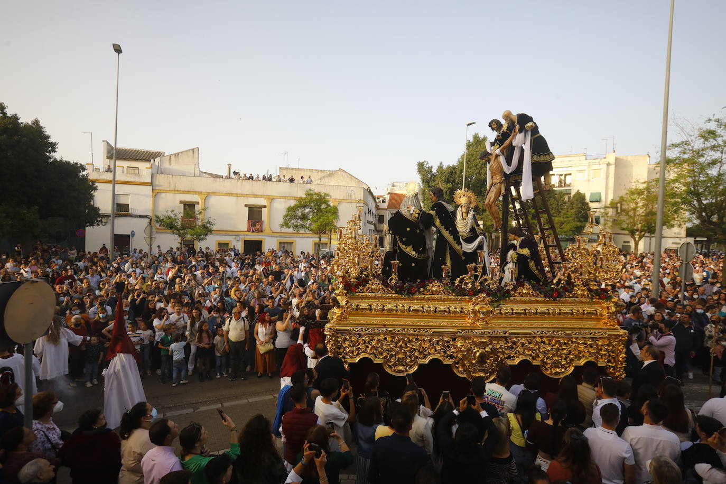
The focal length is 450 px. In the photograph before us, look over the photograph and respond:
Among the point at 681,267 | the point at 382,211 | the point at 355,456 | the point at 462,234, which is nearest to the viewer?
the point at 355,456

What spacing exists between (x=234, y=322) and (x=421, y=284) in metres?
4.34

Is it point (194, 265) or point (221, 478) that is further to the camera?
point (194, 265)

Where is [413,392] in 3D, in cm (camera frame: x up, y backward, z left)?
(-150, -445, -50)

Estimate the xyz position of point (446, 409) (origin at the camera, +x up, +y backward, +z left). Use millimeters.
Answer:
(-1675, -4453, -831)

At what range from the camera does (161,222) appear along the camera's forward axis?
35.6 m

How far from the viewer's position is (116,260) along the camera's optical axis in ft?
69.3

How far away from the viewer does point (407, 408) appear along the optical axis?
3865 mm

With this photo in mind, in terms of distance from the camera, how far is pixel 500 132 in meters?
8.19

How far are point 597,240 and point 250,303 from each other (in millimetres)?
7909

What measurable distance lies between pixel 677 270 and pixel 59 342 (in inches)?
879

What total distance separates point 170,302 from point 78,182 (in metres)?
21.5

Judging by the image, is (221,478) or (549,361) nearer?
(221,478)

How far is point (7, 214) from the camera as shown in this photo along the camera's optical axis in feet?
71.7

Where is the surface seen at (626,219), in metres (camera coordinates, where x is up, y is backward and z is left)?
(1.73, -33.53, -19.85)

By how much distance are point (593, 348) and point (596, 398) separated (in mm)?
2172

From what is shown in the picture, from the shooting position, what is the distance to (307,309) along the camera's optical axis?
9.04 m

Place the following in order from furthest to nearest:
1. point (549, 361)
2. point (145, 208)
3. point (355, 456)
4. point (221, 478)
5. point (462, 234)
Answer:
point (145, 208) > point (462, 234) > point (549, 361) > point (355, 456) > point (221, 478)

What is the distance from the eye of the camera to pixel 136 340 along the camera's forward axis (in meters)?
9.21

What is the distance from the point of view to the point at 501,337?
23.0 feet

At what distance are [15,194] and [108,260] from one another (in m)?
8.22

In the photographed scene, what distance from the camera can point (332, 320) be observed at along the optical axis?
7016 mm

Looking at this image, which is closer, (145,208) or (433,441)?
(433,441)
